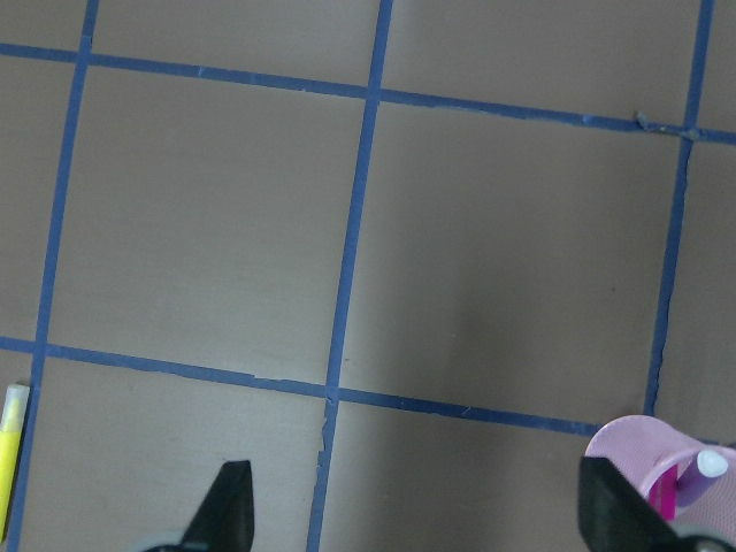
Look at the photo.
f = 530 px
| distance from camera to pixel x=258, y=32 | 42.9 cm |
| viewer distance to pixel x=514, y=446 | 41.1 cm |
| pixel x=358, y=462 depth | 41.7 cm |
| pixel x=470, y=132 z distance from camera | 41.9 cm |
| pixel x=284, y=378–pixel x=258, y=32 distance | 27.8 cm |
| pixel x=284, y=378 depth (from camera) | 42.1 cm |
